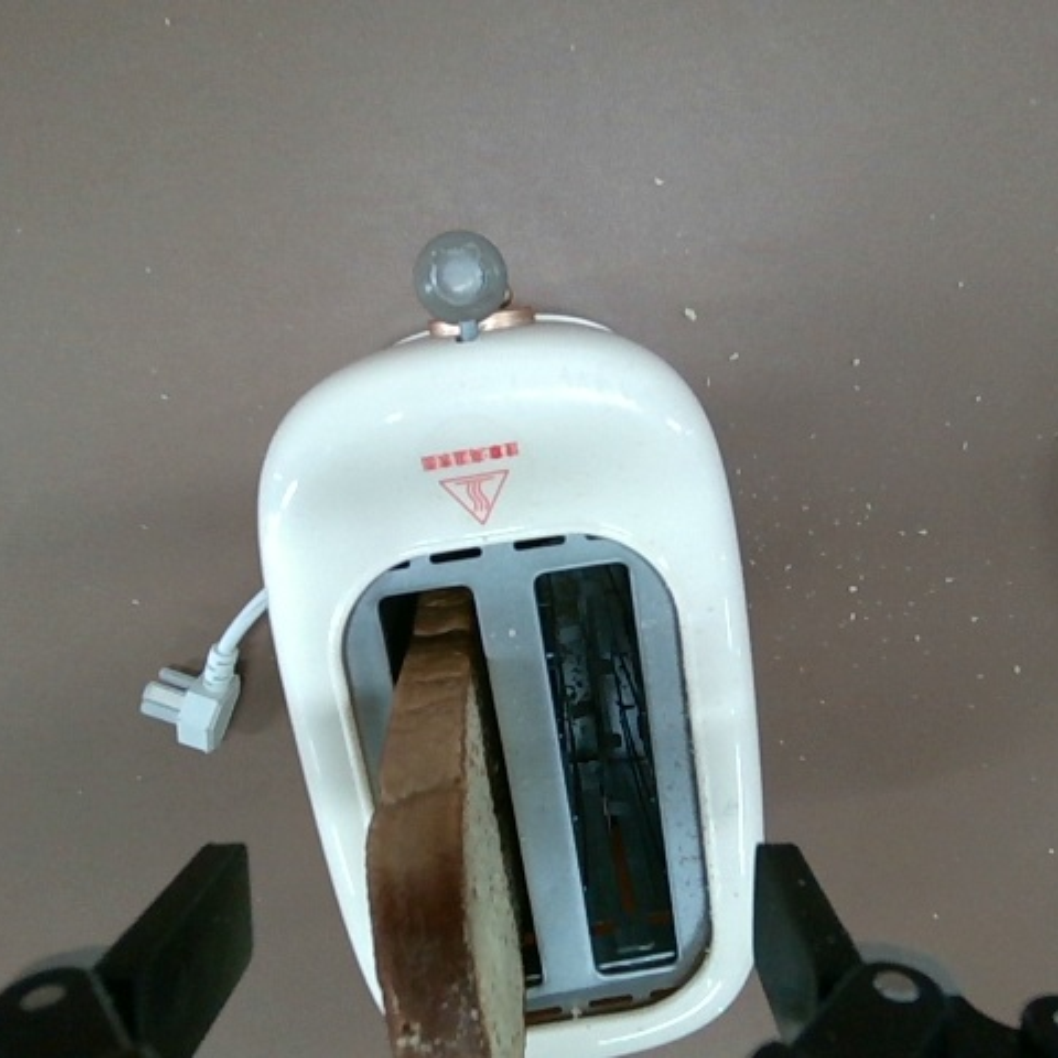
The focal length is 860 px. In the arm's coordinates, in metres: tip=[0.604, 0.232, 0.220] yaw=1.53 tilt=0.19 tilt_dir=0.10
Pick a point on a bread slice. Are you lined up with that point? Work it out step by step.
Bread slice: pixel (435, 847)
Going straight down, the gripper lands at: (512, 695)
Error right in the picture ~ -0.014 m
Error up in the picture ~ -0.004 m
Picture right, in the arm's axes = (cos(yaw), sin(yaw)) = (cos(1.53), sin(1.53)) = (0.041, 0.999)
Picture up, in the arm's axes = (-sin(yaw), cos(yaw)) = (-0.999, 0.041)
Move = error right * picture right + error up * picture up = -0.014 * (0.041, 0.999) + (-0.004) * (-0.999, 0.041) = (0.003, -0.014) m
Target = tip + move = (0.604, 0.232) + (0.003, -0.014) = (0.607, 0.218) m
Length of the move = sqrt(0.003**2 + (-0.014)**2) = 0.014 m
Lined up (within 0.02 m)? 0.014 < 0.02, so yes
